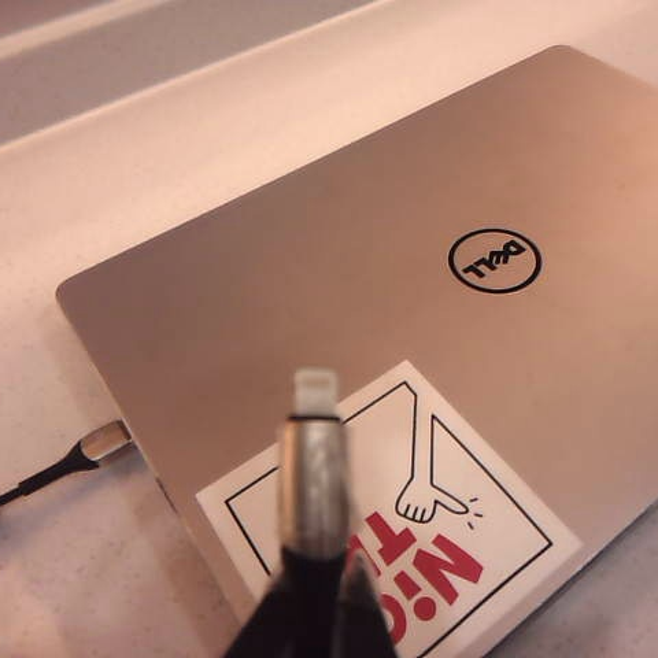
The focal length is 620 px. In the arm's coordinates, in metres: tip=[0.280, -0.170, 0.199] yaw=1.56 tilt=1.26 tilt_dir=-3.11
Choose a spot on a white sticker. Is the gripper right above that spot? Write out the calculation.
White sticker: pixel (459, 540)
Spot straight below the gripper: below the picture
Offset right in the picture ~ 0.023 m
Offset up in the picture ~ 0.049 m
Picture right, in the arm's axes = (cos(yaw), sin(yaw)) = (cos(1.56), sin(1.56)) = (0.011, 1.000)
Picture up, in the arm's axes = (-sin(yaw), cos(yaw)) = (-1.000, 0.011)
Move = offset right * picture right + offset up * picture up = 0.023 * (0.011, 1.000) + 0.049 * (-1.000, 0.011) = (-0.049, 0.024) m
Target = tip + move = (0.280, -0.170) + (-0.049, 0.024) = (0.231, -0.146) m
Distance to move = sqrt((-0.049)**2 + 0.024**2) = 0.055 m
Lined up (within 0.02 m)? 0.055 >= 0.02, so no
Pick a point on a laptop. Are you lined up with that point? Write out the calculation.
Laptop: pixel (551, 294)
Spot straight below the gripper: below the picture
Offset right in the picture ~ 0.067 m
Offset up in the picture ~ 0.152 m
Picture right, in the arm's axes = (cos(yaw), sin(yaw)) = (cos(1.56), sin(1.56)) = (0.011, 1.000)
Picture up, in the arm's axes = (-sin(yaw), cos(yaw)) = (-1.000, 0.011)
Move = offset right * picture right + offset up * picture up = 0.067 * (0.011, 1.000) + 0.152 * (-1.000, 0.011) = (-0.151, 0.069) m
Target = tip + move = (0.280, -0.170) + (-0.151, 0.069) = (0.129, -0.101) m
Distance to move = sqrt((-0.151)**2 + 0.069**2) = 0.166 m
Lined up (within 0.02 m)? 0.166 >= 0.02, so no
